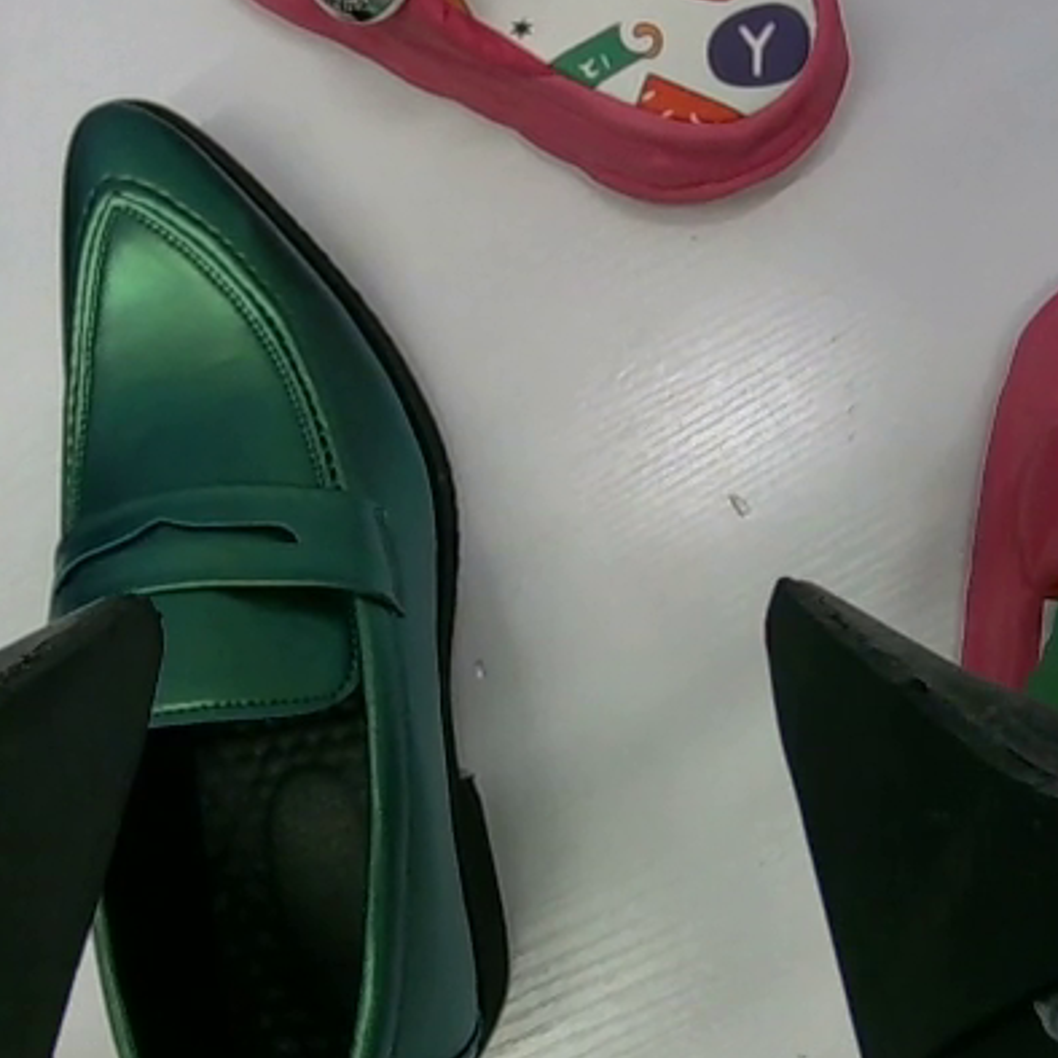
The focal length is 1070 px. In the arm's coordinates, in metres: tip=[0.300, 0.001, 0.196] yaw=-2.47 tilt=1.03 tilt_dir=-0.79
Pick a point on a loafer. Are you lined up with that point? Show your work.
Loafer: at (304, 951)
Going straight down, the gripper lands at: (590, 623)
Error right in the picture ≈ -0.073 m
Error up in the picture ≈ -0.085 m
Picture right, in the arm's axes = (cos(yaw), sin(yaw)) = (cos(-2.47), sin(-2.47)) = (-0.783, -0.622)
Picture up, in the arm's axes = (-sin(yaw), cos(yaw)) = (0.622, -0.783)
Move = error right × picture right + error up × picture up = -0.073 × (-0.783, -0.622) + (-0.085) × (0.622, -0.783) = (0.004, 0.112) m
New position = tip + move = (0.300, 0.001) + (0.004, 0.112) = (0.304, 0.113) m
Distance to move = √(0.004² + 0.112²) = 0.112 m
Lined up (within 0.02 m)? 0.112 ≥ 0.02, so no
